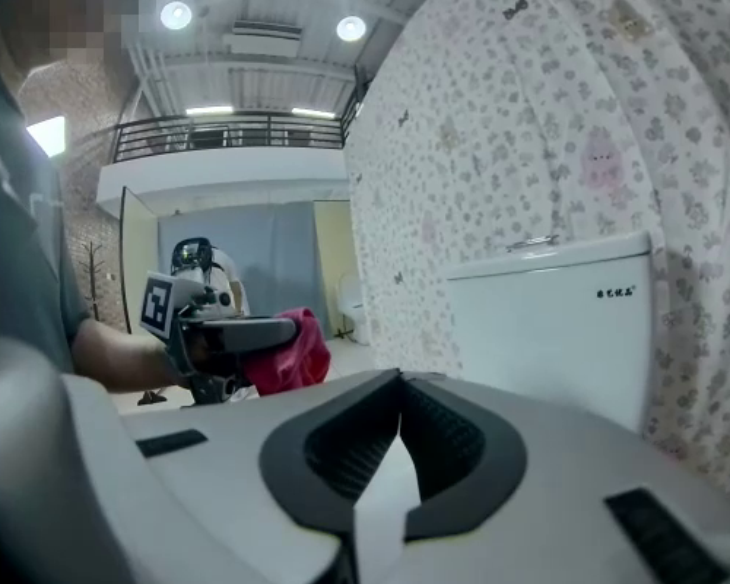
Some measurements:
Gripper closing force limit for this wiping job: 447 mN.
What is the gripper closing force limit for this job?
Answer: 447 mN
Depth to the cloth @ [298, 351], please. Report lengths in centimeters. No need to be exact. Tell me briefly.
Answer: The depth is 23 cm.
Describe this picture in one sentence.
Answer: A wide-angle view past a gripper shows a person's arm beside another gripper device holding a pinkish-red cloth, with a white toilet tank against a patterned wall covering on the right.
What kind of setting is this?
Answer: It looks like a mock bathroom set up inside a large indoor space with a railed upper level.
